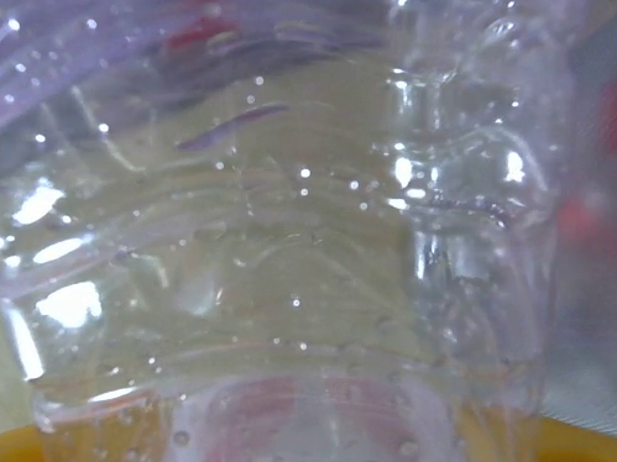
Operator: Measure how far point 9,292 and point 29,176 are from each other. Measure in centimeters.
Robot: 6.2 centimeters or so.
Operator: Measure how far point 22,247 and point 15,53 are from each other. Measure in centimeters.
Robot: 11.1 centimeters or so.
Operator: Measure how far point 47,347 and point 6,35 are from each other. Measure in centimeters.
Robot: 17.6 centimeters or so.
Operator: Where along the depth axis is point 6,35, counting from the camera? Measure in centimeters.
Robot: 26.9 centimeters from the camera.
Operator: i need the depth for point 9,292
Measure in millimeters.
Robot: Maybe 243 millimeters.
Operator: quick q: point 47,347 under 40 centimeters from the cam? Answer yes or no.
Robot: yes
